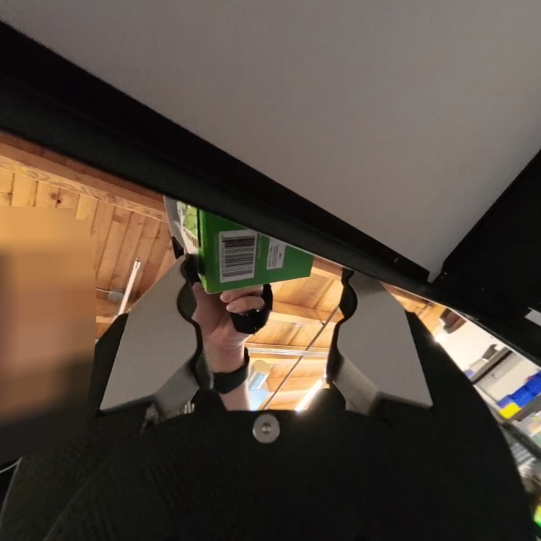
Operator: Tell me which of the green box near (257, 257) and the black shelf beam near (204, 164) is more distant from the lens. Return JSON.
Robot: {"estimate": "green box"}
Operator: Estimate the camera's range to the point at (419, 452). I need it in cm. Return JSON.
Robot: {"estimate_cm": 4.7}
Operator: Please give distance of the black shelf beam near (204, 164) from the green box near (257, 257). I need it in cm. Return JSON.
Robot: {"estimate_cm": 6.0}
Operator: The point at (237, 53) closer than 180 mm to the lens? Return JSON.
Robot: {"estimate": true}
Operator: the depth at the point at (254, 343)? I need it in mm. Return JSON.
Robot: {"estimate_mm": 3762}
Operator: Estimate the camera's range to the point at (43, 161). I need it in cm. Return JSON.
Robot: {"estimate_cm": 161.0}
